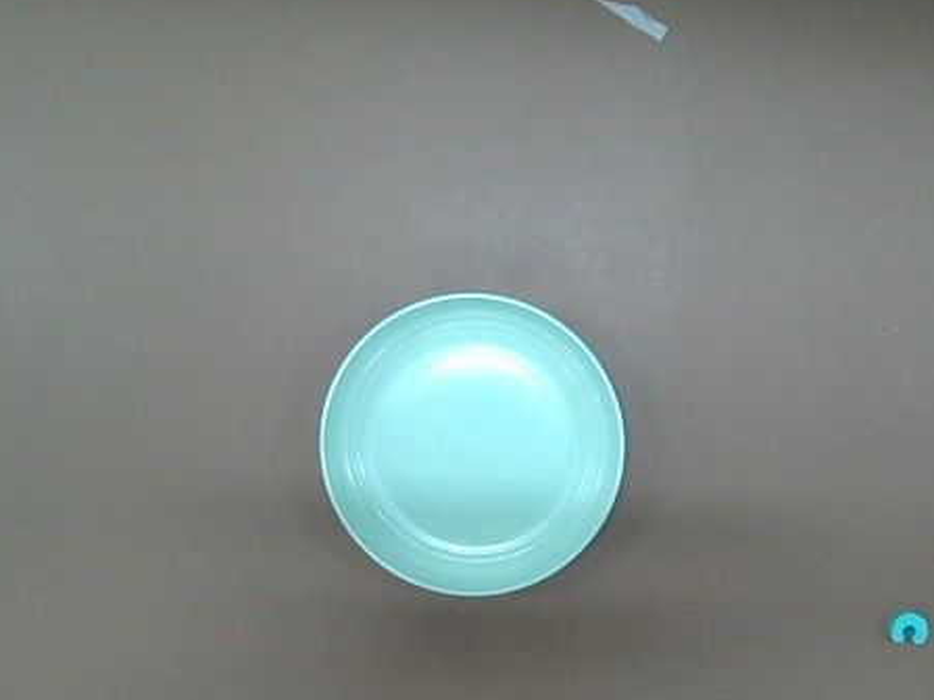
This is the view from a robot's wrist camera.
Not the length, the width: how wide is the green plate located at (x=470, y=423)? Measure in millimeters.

I'd put it at 196 mm.

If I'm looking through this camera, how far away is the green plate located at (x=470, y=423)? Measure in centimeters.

Around 54.0 cm.

